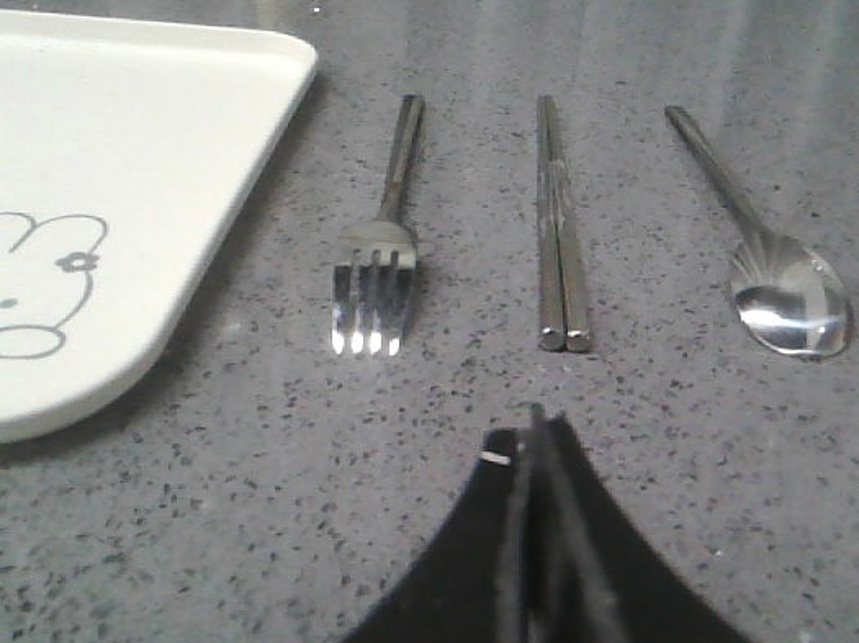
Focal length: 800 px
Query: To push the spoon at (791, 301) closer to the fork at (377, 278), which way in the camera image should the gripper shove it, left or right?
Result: Left
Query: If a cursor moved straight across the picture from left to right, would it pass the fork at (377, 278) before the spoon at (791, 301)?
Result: Yes
